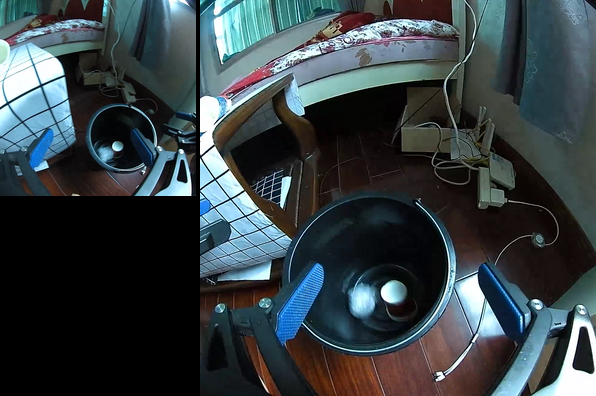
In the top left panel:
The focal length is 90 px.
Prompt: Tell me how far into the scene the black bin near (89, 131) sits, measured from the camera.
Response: Around 9.8 inches

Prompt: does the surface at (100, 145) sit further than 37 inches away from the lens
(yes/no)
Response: No

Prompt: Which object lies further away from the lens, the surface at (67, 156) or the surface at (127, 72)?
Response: The surface at (127, 72)

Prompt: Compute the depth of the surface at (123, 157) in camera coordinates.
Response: Around 14.3 inches

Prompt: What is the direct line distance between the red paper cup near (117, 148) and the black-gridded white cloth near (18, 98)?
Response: Around 15.6 inches

